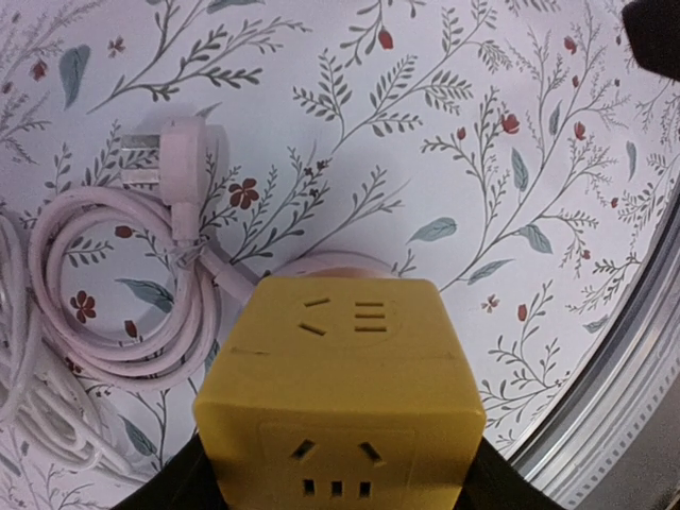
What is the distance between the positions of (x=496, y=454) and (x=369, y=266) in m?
0.11

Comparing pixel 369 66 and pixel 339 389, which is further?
pixel 369 66

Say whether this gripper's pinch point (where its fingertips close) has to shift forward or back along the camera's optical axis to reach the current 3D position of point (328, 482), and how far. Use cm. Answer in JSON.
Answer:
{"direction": "back", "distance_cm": 2.6}

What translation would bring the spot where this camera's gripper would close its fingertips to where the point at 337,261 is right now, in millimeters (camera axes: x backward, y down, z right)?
(-79, -47, 0)

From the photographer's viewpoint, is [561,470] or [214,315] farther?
[561,470]

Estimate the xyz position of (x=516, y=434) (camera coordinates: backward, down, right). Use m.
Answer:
(-0.213, 0.131, 0.127)

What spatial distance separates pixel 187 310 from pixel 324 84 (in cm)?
12.0

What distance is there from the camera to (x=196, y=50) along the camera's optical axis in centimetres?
14.4

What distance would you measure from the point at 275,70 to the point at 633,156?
0.796ft

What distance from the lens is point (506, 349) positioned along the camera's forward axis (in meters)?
0.20

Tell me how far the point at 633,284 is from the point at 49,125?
389mm

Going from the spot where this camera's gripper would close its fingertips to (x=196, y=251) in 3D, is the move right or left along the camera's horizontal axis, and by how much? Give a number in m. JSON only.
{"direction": "left", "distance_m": 0.057}

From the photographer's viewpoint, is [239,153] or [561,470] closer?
[239,153]

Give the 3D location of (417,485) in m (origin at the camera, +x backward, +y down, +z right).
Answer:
(-0.066, 0.051, 0.017)

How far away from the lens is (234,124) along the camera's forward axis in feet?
0.50

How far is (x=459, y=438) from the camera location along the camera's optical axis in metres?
0.06

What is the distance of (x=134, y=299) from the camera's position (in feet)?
0.52

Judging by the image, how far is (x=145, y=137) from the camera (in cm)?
14.8

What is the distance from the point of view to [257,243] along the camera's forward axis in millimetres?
164

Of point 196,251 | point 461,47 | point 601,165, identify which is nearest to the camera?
point 196,251

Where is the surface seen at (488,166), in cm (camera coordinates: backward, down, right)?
(-17.5, -4.4, 7.9)

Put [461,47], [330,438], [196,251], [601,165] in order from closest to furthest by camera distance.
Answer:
[330,438], [196,251], [461,47], [601,165]

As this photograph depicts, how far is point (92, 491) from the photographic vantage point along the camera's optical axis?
0.568ft

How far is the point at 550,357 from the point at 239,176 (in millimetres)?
218

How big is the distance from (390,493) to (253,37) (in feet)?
0.59

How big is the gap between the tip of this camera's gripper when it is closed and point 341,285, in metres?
0.04

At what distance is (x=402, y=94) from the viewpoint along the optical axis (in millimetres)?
163
